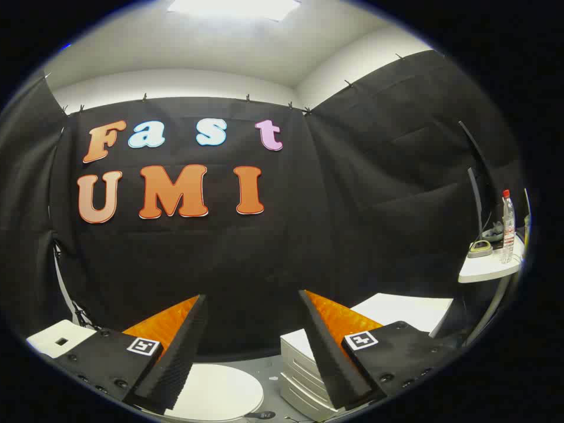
[INFO] camera-to-pixel column 362, row 145 distance: 120.7 centimetres
[INFO] camera-to-pixel column 110, row 183 distance: 78.4 centimetres
[INFO] camera-to-pixel column 339, row 262 distance: 133.2 centimetres
[INFO] camera-to-pixel column 276, row 256 distance: 120.0 centimetres
[INFO] camera-to-pixel column 124, row 147 distance: 85.1 centimetres
[INFO] camera-to-pixel column 170, row 178 distance: 97.9 centimetres
